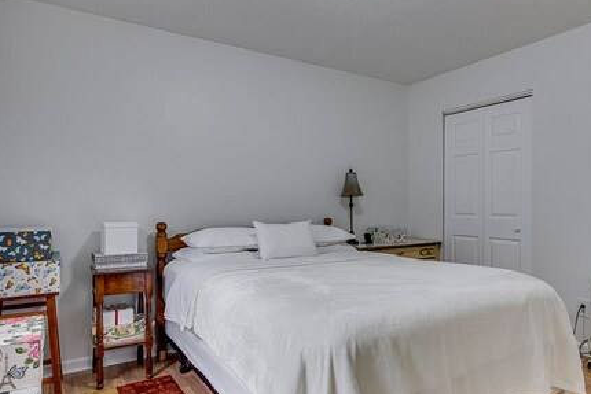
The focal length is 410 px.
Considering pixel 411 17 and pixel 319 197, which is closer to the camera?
pixel 411 17

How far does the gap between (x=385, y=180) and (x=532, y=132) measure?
1.50 m

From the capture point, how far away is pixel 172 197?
3250mm

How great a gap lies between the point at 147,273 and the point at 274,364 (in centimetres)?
152

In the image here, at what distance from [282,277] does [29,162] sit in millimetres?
1912

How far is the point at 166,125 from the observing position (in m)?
3.25

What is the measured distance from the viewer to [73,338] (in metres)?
2.88

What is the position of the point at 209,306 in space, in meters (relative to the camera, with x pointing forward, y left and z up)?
(2.16, 0.45, -0.59)

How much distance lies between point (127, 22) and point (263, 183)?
1624 mm

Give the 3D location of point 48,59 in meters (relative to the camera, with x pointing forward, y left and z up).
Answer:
(2.86, 1.68, 0.93)

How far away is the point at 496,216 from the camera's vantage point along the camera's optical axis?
12.7 ft

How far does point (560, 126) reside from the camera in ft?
10.8

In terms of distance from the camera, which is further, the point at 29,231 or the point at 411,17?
the point at 411,17

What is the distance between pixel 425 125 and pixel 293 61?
1.66 m

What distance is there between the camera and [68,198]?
2.88m

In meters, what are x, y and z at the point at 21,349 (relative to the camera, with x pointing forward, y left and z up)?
(1.49, 0.99, -0.56)

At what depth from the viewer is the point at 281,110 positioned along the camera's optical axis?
12.5 ft

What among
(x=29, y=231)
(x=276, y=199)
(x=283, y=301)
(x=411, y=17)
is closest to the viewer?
(x=283, y=301)

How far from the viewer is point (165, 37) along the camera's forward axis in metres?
3.26

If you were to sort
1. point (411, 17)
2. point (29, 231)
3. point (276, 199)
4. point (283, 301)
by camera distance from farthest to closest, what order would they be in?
1. point (276, 199)
2. point (411, 17)
3. point (29, 231)
4. point (283, 301)

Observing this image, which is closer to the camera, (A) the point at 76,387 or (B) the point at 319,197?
(A) the point at 76,387

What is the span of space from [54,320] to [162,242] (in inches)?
33.1

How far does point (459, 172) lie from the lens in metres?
4.21
